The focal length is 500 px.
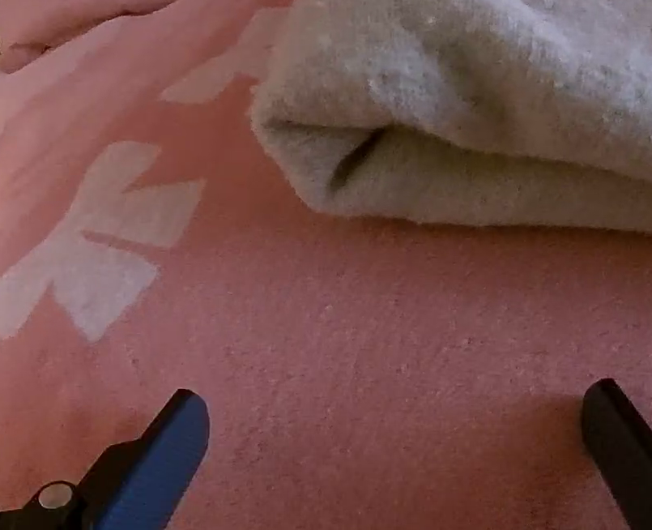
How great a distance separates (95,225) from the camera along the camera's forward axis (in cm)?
19.1

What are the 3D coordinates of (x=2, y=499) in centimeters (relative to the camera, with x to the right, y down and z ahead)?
(-11.0, 7.7, 12.6)

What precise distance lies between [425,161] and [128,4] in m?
0.36

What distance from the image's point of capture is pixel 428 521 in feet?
0.33

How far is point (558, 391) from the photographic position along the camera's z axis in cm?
11.1

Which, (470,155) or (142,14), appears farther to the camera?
(142,14)

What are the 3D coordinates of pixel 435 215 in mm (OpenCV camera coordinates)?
(33, -15, 147)

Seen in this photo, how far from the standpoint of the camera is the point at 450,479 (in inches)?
4.10

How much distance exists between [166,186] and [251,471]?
4.83 inches

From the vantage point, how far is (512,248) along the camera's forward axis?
0.14 metres

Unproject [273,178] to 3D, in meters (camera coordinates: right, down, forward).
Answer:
(-0.020, -0.032, 0.183)

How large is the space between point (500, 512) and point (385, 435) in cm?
3.3

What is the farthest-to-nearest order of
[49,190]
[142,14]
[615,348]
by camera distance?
[142,14] → [49,190] → [615,348]

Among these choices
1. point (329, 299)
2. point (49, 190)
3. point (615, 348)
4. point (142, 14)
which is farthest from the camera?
point (142, 14)

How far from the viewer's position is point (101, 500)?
0.07 m

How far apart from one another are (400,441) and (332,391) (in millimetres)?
22

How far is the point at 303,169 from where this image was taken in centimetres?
14.9

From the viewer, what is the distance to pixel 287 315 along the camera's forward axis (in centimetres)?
14.2

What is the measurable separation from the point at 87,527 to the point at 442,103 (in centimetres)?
13.0

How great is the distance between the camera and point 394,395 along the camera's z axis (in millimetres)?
120

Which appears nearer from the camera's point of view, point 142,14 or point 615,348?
point 615,348

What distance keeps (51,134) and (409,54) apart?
220 mm
